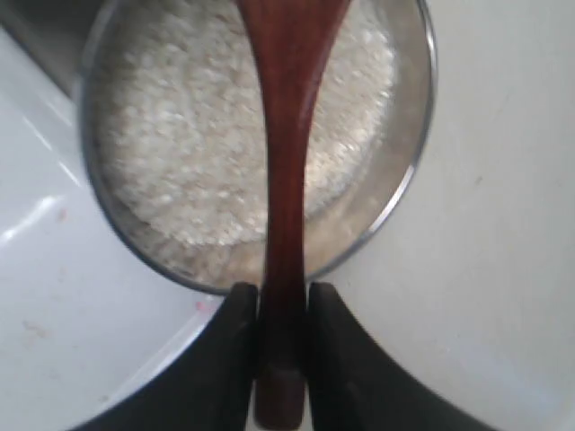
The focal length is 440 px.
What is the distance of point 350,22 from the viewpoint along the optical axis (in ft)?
0.58

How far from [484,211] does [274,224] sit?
0.29 m

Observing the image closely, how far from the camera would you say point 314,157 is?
0.20 m

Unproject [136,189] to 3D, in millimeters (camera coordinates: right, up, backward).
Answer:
(-51, 2, -151)

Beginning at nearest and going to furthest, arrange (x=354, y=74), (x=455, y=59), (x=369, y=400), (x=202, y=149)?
(x=369, y=400), (x=202, y=149), (x=354, y=74), (x=455, y=59)

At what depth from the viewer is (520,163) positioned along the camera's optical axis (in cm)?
34.9

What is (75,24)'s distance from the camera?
163 mm

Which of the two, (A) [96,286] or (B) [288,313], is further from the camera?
(A) [96,286]

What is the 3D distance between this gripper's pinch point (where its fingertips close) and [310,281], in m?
0.06

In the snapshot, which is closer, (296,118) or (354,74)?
(296,118)

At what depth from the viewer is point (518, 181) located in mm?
356

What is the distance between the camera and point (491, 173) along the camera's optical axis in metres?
0.33

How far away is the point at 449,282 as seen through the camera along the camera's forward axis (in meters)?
0.35

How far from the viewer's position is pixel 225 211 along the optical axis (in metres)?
0.18

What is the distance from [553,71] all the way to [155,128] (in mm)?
317

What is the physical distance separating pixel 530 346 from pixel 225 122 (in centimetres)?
43.6

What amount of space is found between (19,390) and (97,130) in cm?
13.6

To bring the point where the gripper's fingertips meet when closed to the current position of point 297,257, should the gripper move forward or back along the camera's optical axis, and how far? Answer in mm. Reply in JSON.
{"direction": "back", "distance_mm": 19}

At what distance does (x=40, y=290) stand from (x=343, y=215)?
13.3 centimetres

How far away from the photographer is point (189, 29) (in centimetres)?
14.6

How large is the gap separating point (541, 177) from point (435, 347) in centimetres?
16.6

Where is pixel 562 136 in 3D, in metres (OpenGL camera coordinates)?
(0.229, 0.050, -0.370)

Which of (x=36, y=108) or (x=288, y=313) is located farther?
(x=36, y=108)

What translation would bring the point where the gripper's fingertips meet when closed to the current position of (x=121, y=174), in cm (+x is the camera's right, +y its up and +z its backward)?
(-5.4, 3.9, -2.6)

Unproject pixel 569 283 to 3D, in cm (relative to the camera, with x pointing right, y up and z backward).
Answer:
(29.1, -8.9, -46.0)

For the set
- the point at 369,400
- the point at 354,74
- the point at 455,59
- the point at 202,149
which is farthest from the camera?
the point at 455,59

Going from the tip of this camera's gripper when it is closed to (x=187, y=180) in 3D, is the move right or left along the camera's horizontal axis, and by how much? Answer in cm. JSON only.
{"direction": "left", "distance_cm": 3.5}
